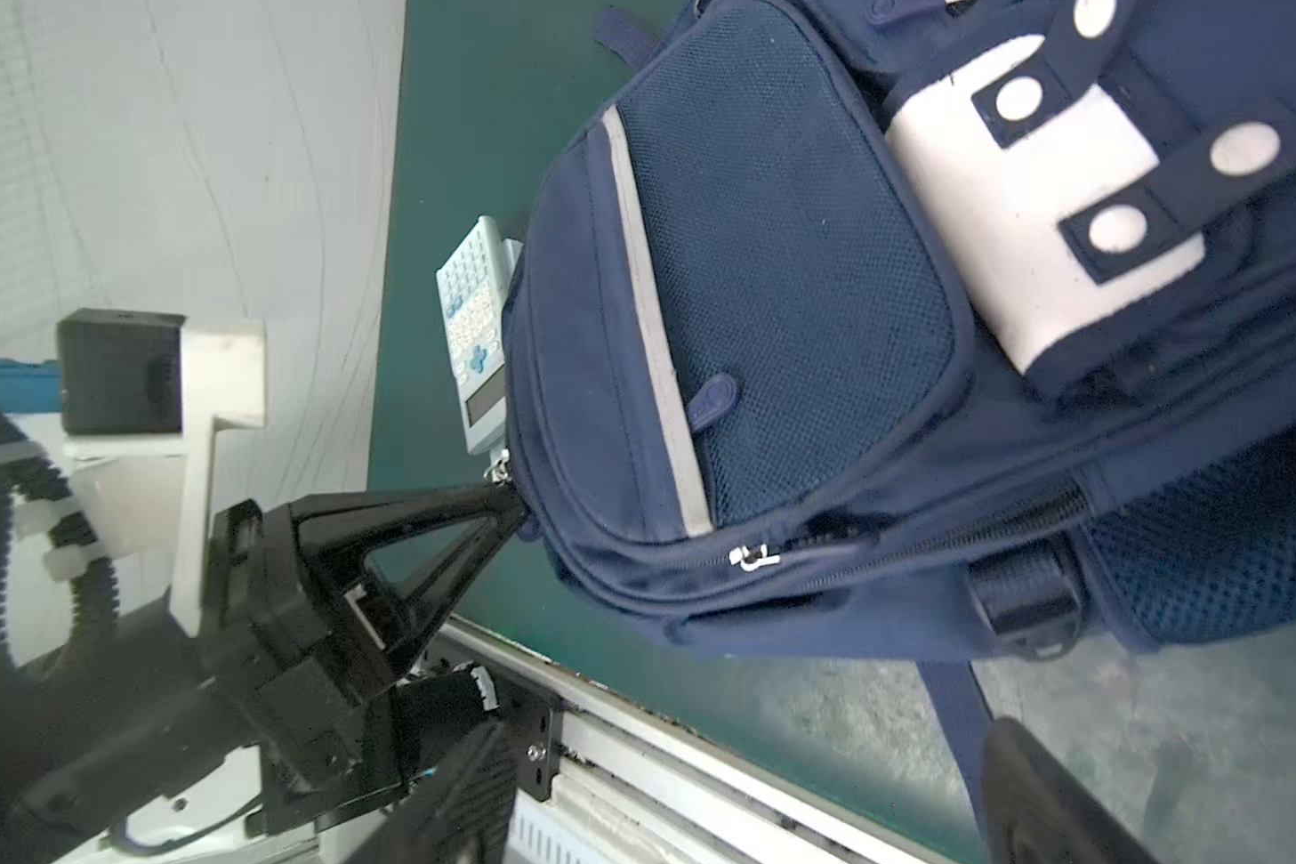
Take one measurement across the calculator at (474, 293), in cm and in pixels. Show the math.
Real span ≈ 15.5 cm
Edges: (463, 426), (482, 216)
Span in pixels = sqrt((482 - 463)^2 + (426 - 216)^2) = 211 px
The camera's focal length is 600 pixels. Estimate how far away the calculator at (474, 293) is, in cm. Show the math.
Distance from the camera = focal length * real span / span in pixels = 600 * 15.5 / 211 = 44.1 cm
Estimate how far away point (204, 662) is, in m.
0.195
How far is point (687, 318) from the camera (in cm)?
21.4
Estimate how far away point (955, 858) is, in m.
0.266
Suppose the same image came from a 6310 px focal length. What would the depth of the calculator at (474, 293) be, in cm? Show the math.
Distance from the camera = focal length * real span / span in pixels = 6310 * 15.5 / 211 = 463.5 cm
